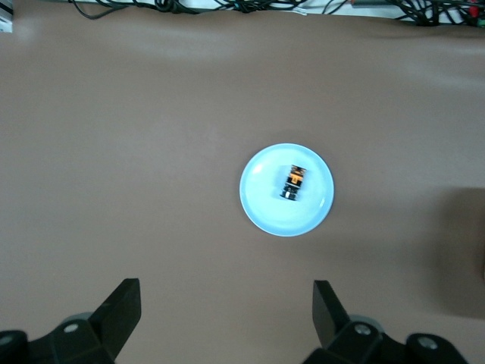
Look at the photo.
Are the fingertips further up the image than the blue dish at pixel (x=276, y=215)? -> No.
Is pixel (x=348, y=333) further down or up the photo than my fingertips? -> Down.
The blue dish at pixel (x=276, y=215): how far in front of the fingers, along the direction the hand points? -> Approx. 43.3 cm.
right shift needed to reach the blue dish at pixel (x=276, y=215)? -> Yes.
